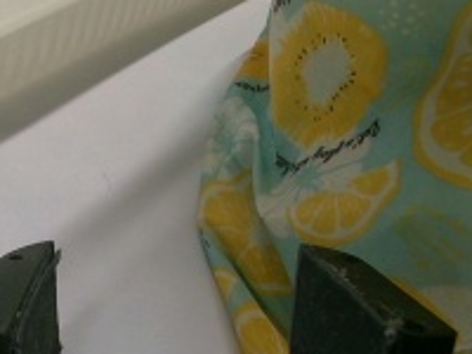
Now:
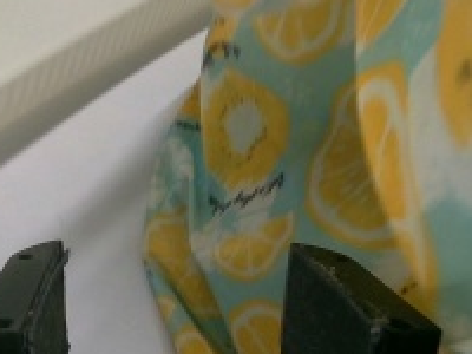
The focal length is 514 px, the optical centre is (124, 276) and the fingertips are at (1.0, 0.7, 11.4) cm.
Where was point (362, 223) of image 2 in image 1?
out of view
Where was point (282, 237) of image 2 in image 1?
[382, 190]
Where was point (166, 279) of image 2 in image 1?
[224, 251]
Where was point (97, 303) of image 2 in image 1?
[149, 272]
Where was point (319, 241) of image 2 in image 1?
[433, 192]
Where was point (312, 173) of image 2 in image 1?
[422, 115]
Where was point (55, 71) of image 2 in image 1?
[107, 14]
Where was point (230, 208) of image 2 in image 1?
[307, 166]
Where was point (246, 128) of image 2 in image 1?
[329, 74]
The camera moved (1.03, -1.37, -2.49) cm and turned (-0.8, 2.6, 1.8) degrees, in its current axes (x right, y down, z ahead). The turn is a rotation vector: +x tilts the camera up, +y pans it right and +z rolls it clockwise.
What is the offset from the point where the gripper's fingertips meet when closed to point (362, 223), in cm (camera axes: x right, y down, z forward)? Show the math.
Match in image 1: out of view, so can't triangulate
Estimated depth ≈ 13.5 cm
Right of the camera = (x - centre x) · depth / focal length = (362 - 124) · 13.5 / 514 = 6.3 cm
Down from the camera = (y - centre y) · depth / focal length = (223 - 276) · 13.5 / 514 = -1.4 cm
Offset = (right, down, depth) - fingertips = (6.3, -1.4, 13.5) - (1.0, 0.7, 11.4) = (5.3, -2.1, 2.1) cm
Would closing now pinch that exact spot? no
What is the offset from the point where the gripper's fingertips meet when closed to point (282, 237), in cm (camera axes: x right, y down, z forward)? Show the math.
Match in image 1: (382, 190)
Lens distortion: small
With the camera's turn undone = (382, 190) rotated by (0.8, -2.6, -1.8) degrees = (351, 177)
Parallax in x = 351 - 282 = 69 px
Pixels from centre = 351 - 124 = 227 px
Depth = (focal length · move right - pixels from centre · move ahead) / parallax = (514 · 1.03 - 227 · (-2.49)) / 69 = (529.42 - (-565.23)) / 69 = 1094.65 / 69 = 15.9 cm
Right of the camera = (x - centre x) · depth / focal length = (282 - 124) · 15.9 / 514 = 4.9 cm
Down from the camera = (y - centre y) · depth / focal length = (237 - 276) · 15.9 / 514 = -1.2 cm
Offset = (right, down, depth) - fingertips = (4.9, -1.2, 15.9) - (1.0, 0.7, 11.4) = (3.9, -1.9, 4.5) cm
Would closing now pinch that exact spot? no
